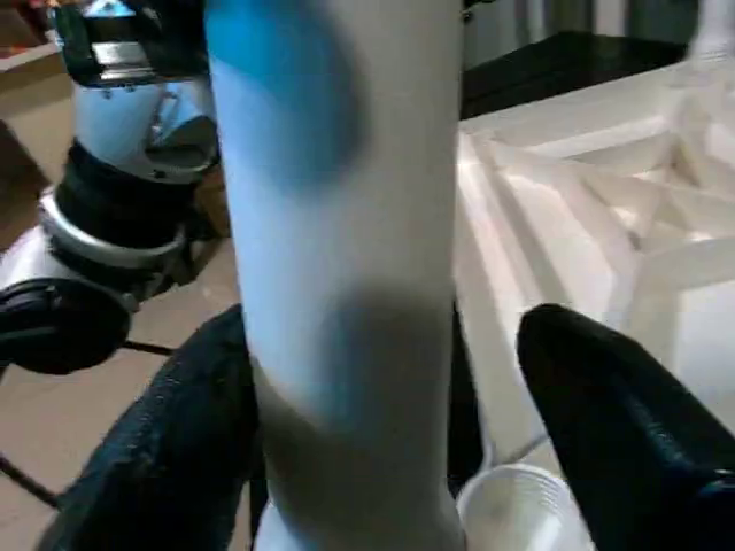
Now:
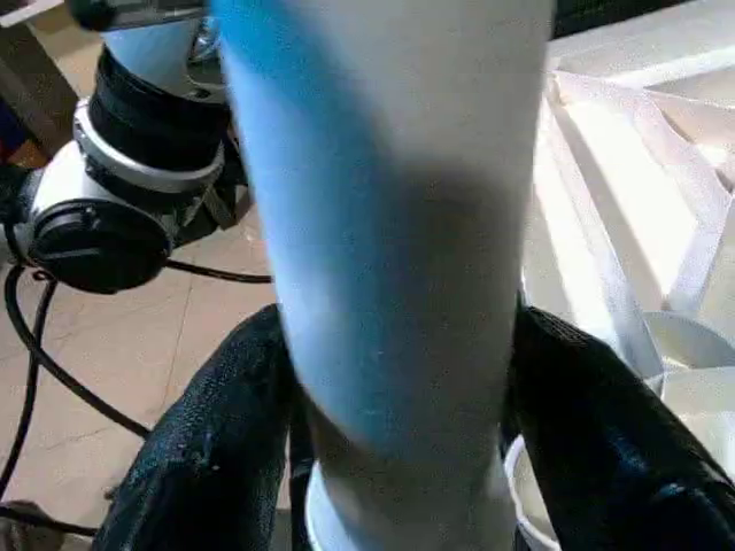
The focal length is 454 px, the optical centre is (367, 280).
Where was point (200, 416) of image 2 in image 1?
on the gripper
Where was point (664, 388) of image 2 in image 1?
hidden
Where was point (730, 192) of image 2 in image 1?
[640, 249]
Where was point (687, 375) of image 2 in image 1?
hidden
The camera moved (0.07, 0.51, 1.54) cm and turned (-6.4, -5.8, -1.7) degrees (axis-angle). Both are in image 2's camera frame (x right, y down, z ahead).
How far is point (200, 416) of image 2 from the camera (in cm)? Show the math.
Same point in image 1: it moves with the camera, so can't triangulate
Depth by eye ≈ 6.6 cm
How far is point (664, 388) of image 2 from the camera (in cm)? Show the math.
Same point in image 1: hidden, so can't triangulate
Depth by eye ≈ 19.2 cm
